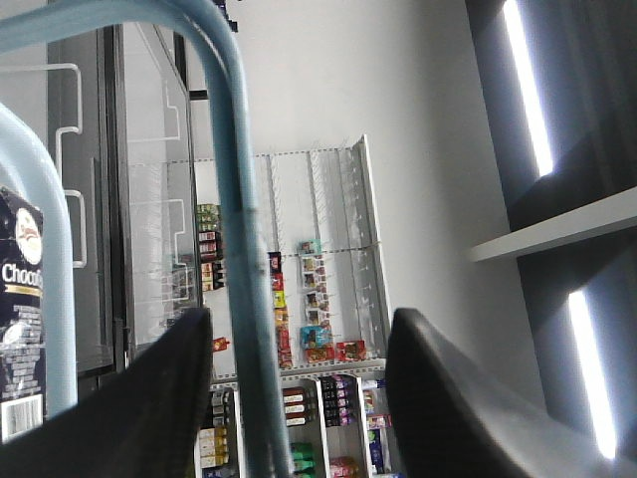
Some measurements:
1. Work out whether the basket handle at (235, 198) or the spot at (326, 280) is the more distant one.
spot at (326, 280)
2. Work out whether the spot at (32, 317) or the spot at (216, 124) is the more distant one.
spot at (32, 317)
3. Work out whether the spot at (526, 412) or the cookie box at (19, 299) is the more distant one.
cookie box at (19, 299)
